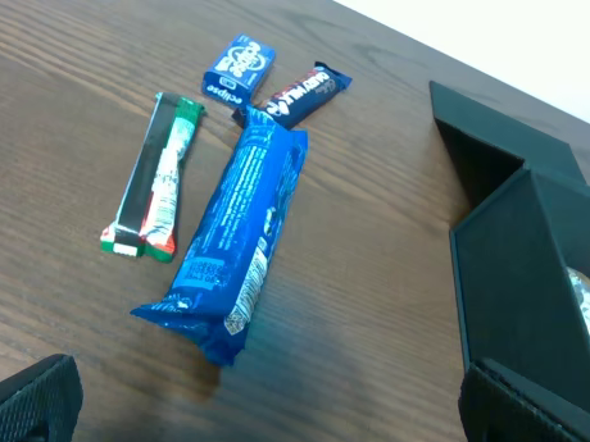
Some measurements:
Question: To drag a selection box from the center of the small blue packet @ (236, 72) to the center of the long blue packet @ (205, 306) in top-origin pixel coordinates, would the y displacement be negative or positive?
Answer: positive

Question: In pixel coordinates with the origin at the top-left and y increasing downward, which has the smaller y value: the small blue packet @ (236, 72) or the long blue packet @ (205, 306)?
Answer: the small blue packet

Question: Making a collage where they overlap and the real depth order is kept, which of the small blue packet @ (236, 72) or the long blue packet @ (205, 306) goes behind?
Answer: the small blue packet

